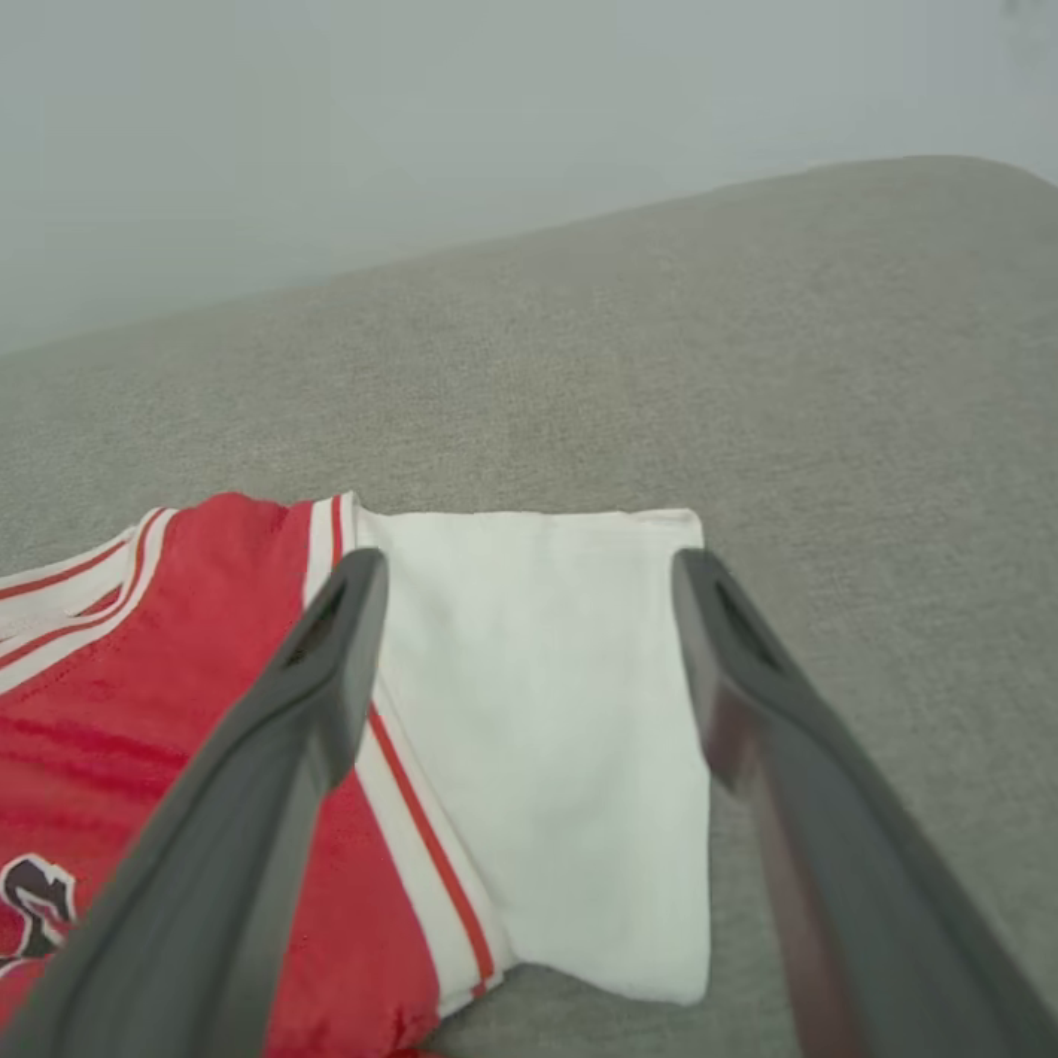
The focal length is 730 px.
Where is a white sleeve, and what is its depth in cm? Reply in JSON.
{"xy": [531, 680], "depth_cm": 20.8}
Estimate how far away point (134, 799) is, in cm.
19.7
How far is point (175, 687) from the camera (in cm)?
21.8
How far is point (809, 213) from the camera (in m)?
0.370
